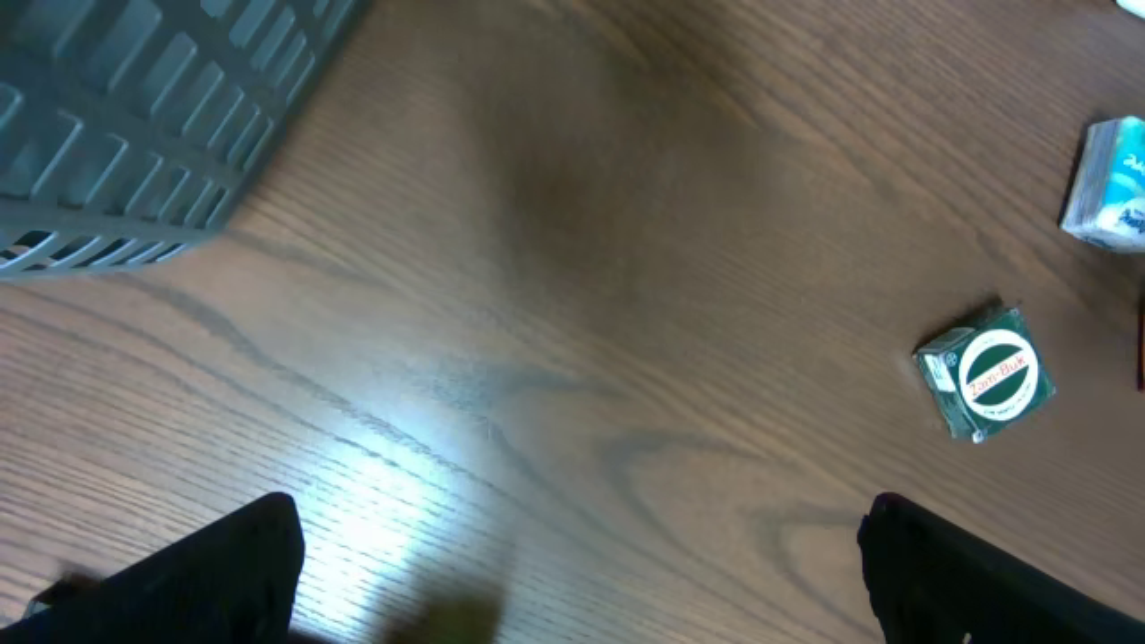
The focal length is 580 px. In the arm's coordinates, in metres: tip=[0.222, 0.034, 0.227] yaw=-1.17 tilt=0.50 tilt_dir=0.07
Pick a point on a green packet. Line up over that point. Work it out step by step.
Green packet: at (979, 364)
Where the gripper would land: (501, 386)
Error right in the image ~ 0.286 m
Error up in the image ~ 0.014 m
Image right, in the arm's axes = (cos(yaw), sin(yaw)) = (cos(-1.17), sin(-1.17)) = (0.390, -0.921)
Image up, in the arm's axes = (-sin(yaw), cos(yaw)) = (0.921, 0.390)
Move = error right * image right + error up * image up = 0.286 * (0.390, -0.921) + 0.014 * (0.921, 0.390) = (0.124, -0.258) m
New position = tip + move = (0.222, 0.034) + (0.124, -0.258) = (0.346, -0.224) m
Length of the move = sqrt(0.124**2 + (-0.258)**2) = 0.286 m
Lined up already (within 0.02 m)? 0.286 >= 0.02, so no
